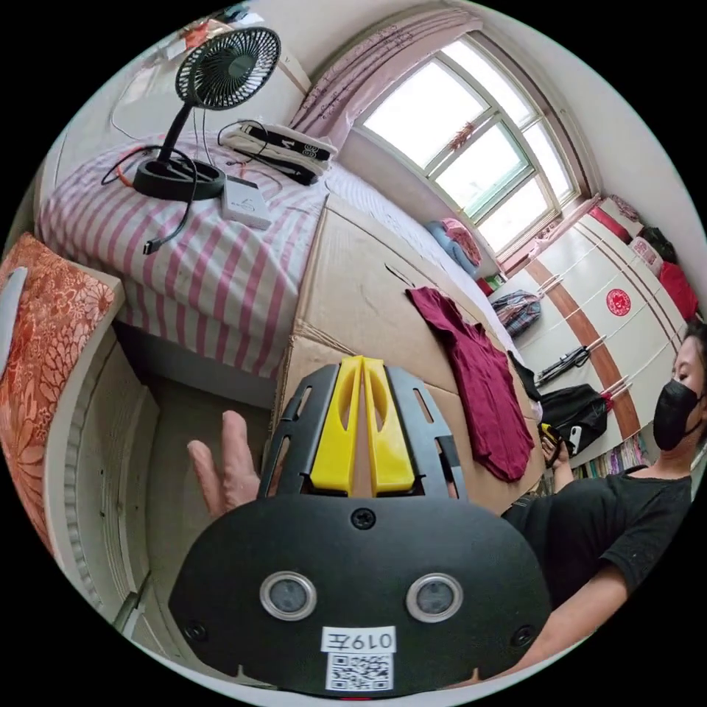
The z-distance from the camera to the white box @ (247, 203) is 34.6 centimetres.
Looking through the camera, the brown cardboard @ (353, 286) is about 44.3 centimetres away.
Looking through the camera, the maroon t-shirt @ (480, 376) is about 63.7 centimetres away.
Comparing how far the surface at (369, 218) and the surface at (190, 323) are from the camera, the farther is the surface at (369, 218).
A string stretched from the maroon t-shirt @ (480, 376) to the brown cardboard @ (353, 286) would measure 52.3 centimetres.
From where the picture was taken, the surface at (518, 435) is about 64.3 centimetres away.
